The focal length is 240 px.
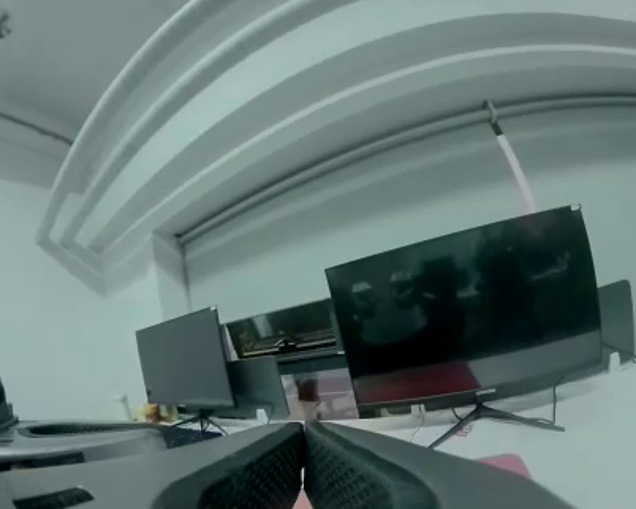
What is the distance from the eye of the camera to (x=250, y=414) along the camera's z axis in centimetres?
77.7

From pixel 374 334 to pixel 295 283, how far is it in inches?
24.50

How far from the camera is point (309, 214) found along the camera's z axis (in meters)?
1.147

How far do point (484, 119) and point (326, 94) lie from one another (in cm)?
68.2

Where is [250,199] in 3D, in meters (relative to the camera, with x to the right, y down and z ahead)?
(-0.350, -0.295, 1.258)

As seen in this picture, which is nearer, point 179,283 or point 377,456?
point 377,456

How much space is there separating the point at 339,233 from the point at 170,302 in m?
1.053

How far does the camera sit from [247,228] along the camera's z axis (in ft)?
4.189

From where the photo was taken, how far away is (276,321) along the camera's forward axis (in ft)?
4.357

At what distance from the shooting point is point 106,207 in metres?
1.278

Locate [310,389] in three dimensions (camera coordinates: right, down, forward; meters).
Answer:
(-0.030, 0.677, 1.086)

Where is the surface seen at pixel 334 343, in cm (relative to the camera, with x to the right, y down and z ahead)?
(8.4, 42.7, 110.3)

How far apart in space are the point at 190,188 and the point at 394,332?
1.221m

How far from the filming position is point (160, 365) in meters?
0.877

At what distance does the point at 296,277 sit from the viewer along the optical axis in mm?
1112

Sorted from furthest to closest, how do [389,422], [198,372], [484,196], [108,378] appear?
[108,378] → [484,196] → [198,372] → [389,422]

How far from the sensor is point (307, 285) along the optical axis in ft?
3.554

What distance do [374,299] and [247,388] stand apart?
61.8cm

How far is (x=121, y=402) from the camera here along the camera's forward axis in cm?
85.4

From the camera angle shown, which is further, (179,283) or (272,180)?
(179,283)

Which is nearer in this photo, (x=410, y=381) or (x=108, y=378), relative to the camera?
(x=410, y=381)

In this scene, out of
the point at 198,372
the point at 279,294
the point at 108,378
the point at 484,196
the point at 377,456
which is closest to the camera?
the point at 377,456

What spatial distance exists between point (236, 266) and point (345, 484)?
50.53 inches
